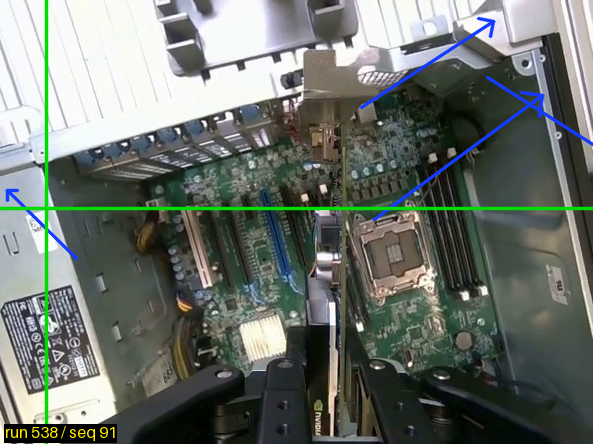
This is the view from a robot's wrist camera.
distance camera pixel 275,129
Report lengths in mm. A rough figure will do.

327 mm

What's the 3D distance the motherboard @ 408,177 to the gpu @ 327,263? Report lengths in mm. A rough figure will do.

253 mm

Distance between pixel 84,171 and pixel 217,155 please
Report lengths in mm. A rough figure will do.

118 mm

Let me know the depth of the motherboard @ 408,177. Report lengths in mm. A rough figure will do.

381 mm

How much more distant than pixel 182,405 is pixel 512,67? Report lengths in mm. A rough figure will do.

143 mm

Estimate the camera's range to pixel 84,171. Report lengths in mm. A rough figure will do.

271 mm

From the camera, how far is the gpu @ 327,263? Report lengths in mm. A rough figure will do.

160 mm

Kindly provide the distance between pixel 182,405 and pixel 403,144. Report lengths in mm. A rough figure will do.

345 mm

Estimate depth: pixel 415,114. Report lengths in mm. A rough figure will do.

377 mm

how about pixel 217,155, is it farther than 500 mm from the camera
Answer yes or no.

no

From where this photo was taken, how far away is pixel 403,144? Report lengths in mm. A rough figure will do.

379 mm

